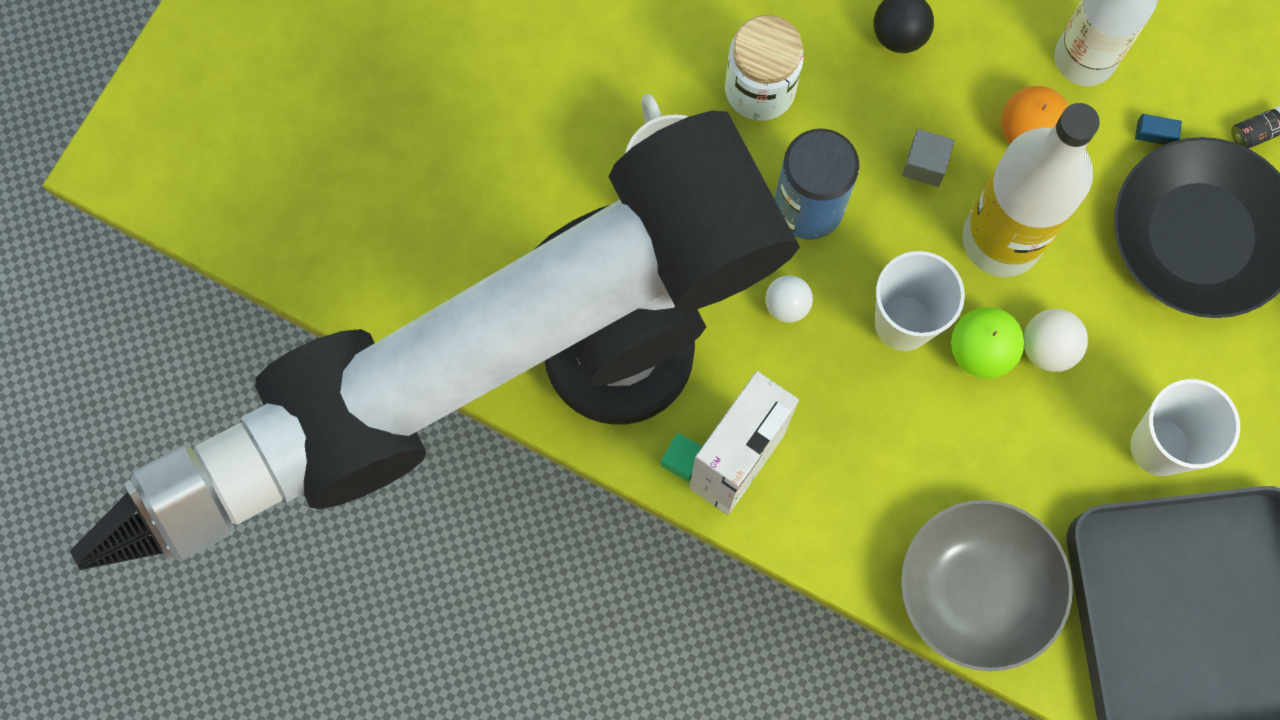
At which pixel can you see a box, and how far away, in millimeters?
(742, 442), 1501 millimeters

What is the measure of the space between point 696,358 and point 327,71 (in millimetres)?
446

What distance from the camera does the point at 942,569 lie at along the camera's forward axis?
163.2 centimetres

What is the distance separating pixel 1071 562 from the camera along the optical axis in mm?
1634

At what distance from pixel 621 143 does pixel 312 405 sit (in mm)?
427

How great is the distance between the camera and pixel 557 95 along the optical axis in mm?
1740

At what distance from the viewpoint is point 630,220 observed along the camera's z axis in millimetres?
1369

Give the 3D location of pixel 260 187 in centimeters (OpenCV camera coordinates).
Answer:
(-35.4, -16.1, 171.7)

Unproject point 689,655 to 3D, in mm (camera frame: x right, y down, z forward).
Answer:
(68, 404, 2516)

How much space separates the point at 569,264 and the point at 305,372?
0.248 metres

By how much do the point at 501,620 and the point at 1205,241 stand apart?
1185mm

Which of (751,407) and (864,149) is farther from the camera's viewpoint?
(864,149)

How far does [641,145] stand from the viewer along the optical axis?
1.351 m

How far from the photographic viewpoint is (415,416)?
1.469 meters

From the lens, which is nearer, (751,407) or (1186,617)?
(751,407)

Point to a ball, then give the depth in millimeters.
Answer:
(903,24), 1701 millimeters

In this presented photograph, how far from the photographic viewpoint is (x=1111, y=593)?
1.629 metres

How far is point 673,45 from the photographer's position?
5.749 feet

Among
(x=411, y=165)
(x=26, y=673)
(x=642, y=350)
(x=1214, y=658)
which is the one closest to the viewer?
(x=642, y=350)
